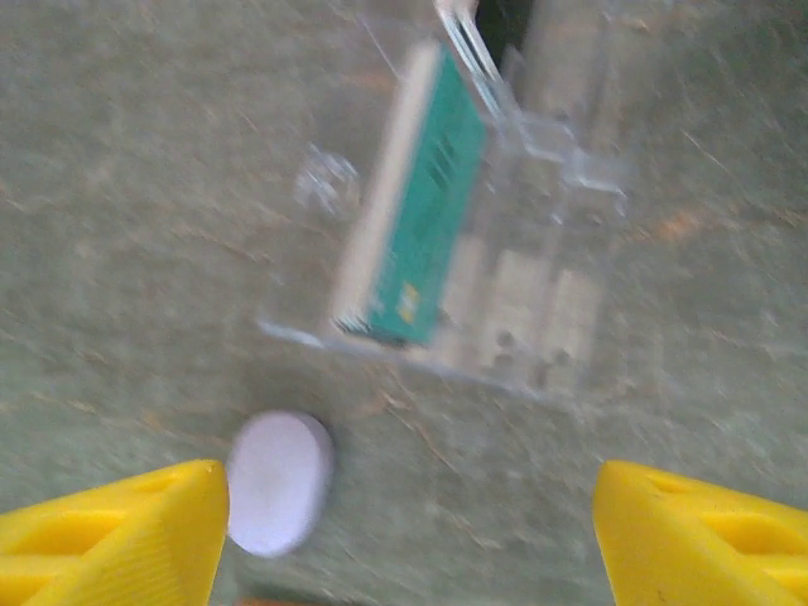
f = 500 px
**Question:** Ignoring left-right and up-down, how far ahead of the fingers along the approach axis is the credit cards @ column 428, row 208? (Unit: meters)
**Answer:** 0.086 m

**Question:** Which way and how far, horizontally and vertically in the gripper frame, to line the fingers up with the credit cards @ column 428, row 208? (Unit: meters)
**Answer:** 0.006 m right, 0.029 m up

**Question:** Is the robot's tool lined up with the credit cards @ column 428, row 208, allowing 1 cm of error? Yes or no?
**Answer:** no

